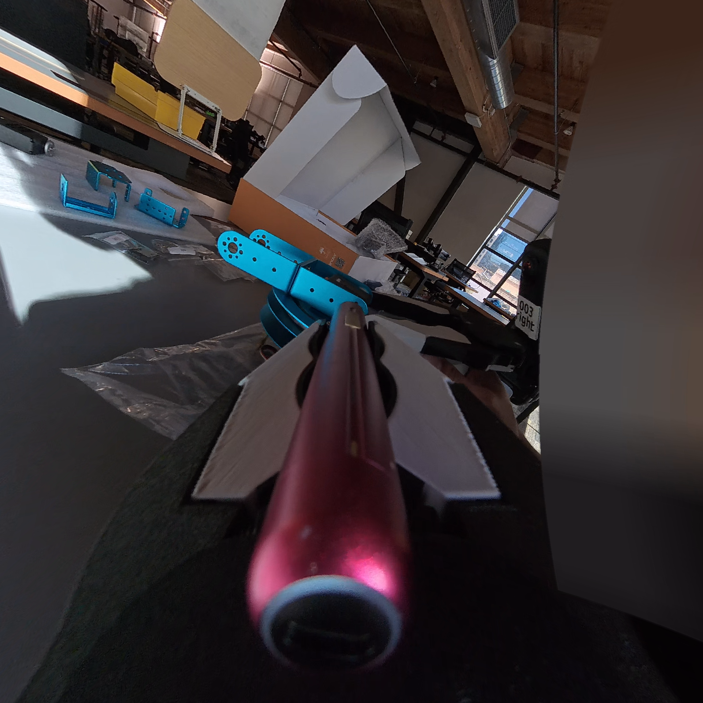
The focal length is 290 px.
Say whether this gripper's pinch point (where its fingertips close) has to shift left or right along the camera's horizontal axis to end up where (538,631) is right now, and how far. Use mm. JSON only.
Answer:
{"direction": "right", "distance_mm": 27}

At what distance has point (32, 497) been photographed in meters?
0.122

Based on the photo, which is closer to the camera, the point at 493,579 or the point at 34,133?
the point at 493,579

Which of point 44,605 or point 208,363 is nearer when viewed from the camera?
point 44,605

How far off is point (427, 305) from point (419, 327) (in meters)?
0.071

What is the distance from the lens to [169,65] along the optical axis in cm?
98.3

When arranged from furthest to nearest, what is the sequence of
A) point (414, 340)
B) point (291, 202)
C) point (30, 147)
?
1. point (291, 202)
2. point (30, 147)
3. point (414, 340)

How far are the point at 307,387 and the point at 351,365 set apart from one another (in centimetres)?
1.6

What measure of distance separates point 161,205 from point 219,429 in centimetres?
44.6

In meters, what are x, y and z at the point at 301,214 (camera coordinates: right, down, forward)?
(-0.128, -0.354, 0.760)

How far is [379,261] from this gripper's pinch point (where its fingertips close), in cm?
54.6

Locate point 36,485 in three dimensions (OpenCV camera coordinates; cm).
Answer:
(-13.4, 5.7, 12.5)

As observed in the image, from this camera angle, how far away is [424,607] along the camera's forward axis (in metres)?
0.044

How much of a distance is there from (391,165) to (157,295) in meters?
0.709

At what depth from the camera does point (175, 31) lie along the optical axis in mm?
927

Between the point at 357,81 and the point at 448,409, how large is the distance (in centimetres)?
57.3

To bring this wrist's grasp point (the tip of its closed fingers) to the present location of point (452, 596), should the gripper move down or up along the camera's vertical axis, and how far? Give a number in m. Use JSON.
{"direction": "down", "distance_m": 0.052}

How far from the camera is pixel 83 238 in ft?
0.940

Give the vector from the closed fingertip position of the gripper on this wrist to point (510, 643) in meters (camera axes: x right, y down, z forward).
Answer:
(0.022, 0.055, -0.112)

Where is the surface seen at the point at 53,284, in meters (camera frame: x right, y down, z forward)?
(-0.223, -0.050, 0.221)

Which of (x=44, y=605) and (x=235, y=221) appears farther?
(x=235, y=221)

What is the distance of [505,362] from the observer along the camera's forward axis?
23.7 centimetres

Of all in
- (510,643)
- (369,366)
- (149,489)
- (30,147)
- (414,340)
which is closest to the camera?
(510,643)

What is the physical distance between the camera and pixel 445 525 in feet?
0.207

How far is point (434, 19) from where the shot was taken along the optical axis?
120.73 inches

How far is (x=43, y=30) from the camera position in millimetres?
1233

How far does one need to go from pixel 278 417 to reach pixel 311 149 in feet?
1.858
